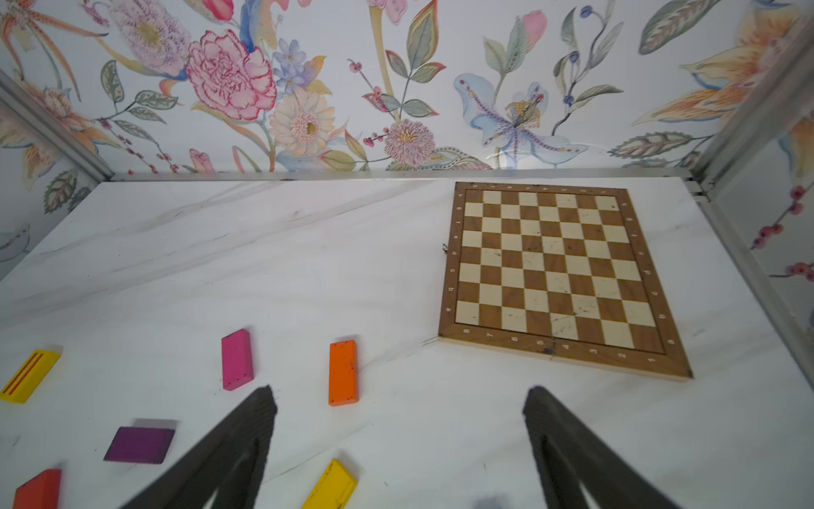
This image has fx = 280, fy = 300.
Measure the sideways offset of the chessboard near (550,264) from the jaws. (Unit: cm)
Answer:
19.0cm right
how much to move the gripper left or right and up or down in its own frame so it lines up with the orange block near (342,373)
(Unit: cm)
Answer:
6.3cm left / 17.2cm down
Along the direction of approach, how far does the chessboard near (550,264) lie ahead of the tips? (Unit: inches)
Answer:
Roughly 9.7in
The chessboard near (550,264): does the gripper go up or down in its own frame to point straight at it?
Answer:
Down
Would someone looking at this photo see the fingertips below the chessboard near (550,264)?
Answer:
Yes
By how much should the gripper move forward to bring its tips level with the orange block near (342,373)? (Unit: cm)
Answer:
Roughly 16.0cm
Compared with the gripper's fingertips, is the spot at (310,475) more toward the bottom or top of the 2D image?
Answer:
Bottom
